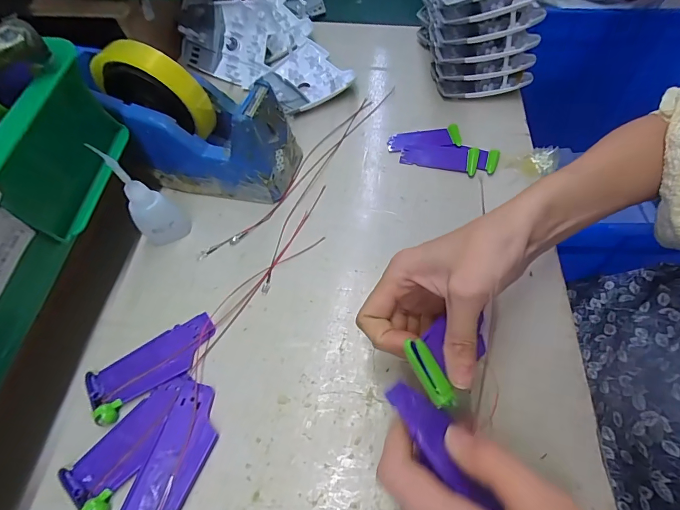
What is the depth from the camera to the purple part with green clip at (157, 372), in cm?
28.3
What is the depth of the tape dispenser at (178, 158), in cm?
34.5
